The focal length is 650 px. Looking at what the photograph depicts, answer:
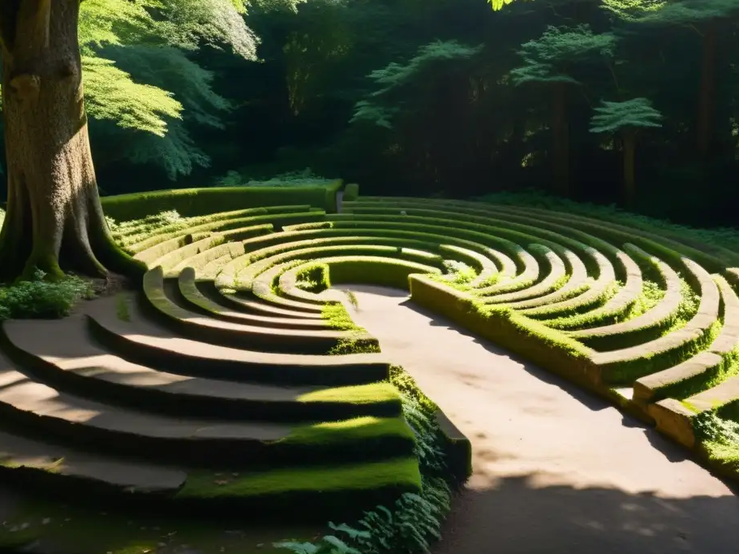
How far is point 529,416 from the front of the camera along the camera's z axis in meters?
8.00

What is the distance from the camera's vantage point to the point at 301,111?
103 feet

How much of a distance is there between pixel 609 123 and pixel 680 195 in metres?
3.70

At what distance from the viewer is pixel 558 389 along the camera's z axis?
9.13 metres

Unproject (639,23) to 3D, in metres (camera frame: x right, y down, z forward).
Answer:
(9.08, -8.50, 21.90)

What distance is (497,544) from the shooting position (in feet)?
17.5

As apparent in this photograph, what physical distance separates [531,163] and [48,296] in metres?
21.5

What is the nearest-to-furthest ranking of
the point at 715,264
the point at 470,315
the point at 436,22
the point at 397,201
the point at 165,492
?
the point at 165,492
the point at 470,315
the point at 715,264
the point at 397,201
the point at 436,22

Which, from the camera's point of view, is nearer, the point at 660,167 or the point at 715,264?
the point at 715,264

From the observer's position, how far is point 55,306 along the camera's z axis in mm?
9617

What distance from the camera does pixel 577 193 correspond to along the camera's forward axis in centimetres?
2551

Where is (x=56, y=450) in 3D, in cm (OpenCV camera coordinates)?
(-278, 154, 587)

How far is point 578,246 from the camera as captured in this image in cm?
1571

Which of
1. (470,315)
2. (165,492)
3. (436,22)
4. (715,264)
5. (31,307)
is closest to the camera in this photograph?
(165,492)

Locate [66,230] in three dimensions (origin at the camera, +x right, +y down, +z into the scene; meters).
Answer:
(-5.20, -0.79, 11.39)

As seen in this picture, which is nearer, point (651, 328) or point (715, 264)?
point (651, 328)

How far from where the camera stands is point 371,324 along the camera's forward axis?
39.4 feet

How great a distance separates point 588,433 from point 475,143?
21447mm

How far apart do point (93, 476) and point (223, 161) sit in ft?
82.8

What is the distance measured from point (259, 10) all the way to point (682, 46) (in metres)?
17.8

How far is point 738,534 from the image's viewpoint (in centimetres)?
562

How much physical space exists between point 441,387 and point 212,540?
450 cm

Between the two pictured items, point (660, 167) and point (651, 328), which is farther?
point (660, 167)
